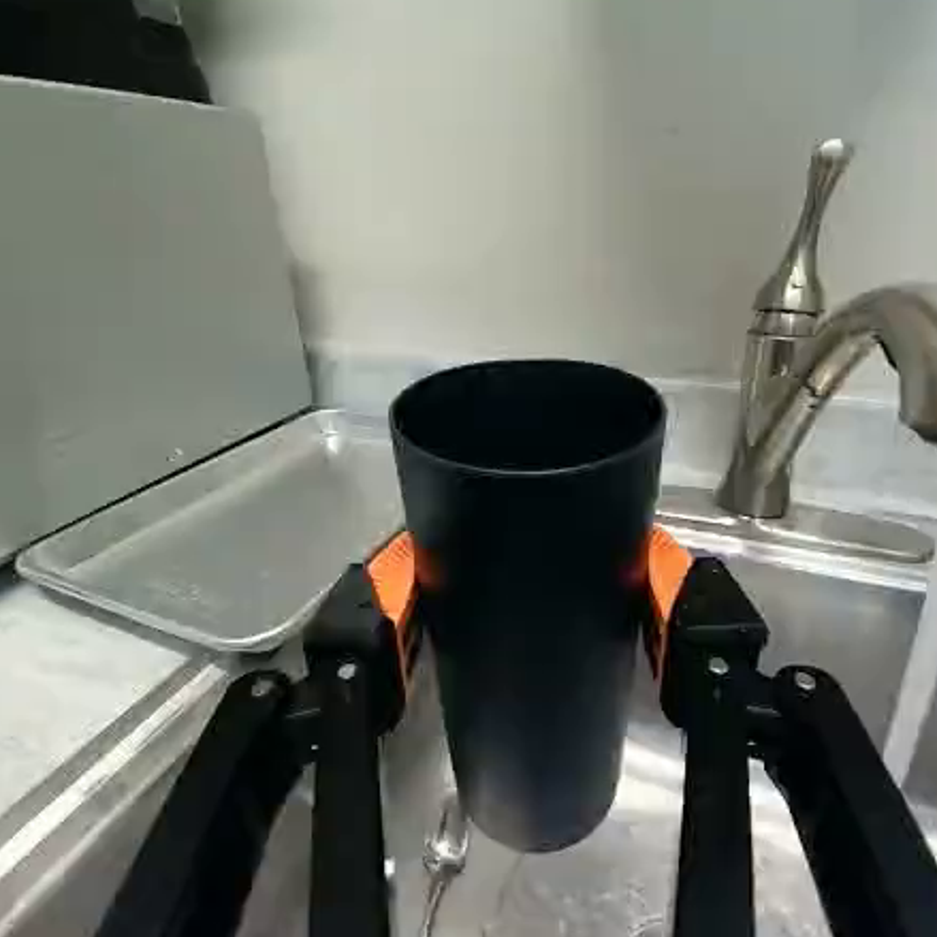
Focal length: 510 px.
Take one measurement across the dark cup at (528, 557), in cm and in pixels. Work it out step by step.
Actual span ~ 17.1 cm
Edges: (528, 361), (528, 850)
Apparent span = 850 - 361 = 489 px
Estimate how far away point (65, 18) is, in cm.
34.3
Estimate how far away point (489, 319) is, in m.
0.549
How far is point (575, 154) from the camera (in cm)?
46.1
